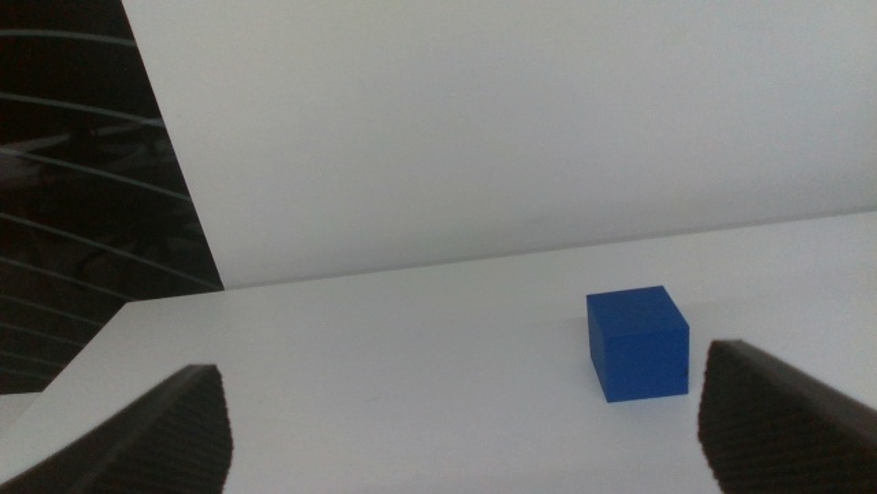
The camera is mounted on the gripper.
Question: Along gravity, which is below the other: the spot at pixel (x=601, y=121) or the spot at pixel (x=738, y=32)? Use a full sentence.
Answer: The one that's lower is the spot at pixel (x=601, y=121).

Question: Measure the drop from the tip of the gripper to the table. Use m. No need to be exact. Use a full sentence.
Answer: To bring its tips level with the table, the hand must descend 0.19 m.

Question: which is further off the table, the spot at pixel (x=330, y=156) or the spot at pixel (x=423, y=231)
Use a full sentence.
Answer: Of the spot at pixel (x=330, y=156) and the spot at pixel (x=423, y=231), the spot at pixel (x=330, y=156) is higher.

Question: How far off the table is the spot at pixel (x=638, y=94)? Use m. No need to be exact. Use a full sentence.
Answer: Relative to the table, the height of the spot at pixel (x=638, y=94) is 0.12 m.

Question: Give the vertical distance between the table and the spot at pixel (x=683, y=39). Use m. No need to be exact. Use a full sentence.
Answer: The spot at pixel (x=683, y=39) is 0.17 m above the table.

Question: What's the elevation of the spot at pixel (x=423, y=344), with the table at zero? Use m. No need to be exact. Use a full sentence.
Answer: The spot at pixel (x=423, y=344) is 0.00 m above the table.

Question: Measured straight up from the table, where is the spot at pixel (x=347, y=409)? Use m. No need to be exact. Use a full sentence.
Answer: Measured up from the table, the spot at pixel (x=347, y=409) is at 0.00 m.

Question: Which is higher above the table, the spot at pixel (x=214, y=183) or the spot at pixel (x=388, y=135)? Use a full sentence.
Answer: The one that's higher is the spot at pixel (x=388, y=135).

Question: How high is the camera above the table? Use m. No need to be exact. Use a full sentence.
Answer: The camera is 0.27 m above the table.

